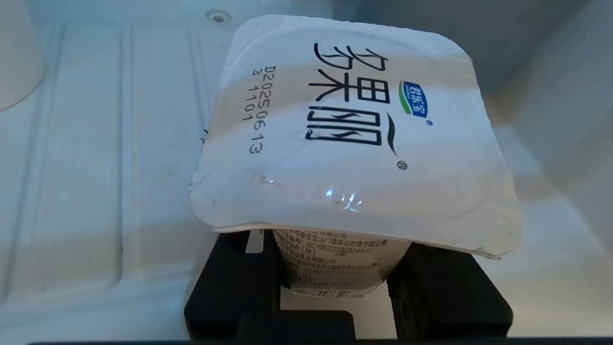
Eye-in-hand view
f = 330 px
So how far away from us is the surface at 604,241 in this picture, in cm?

14.2cm

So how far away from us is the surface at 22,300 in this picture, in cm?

8.8cm

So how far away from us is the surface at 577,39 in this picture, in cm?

14.3cm

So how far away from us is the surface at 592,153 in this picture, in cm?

14.4cm

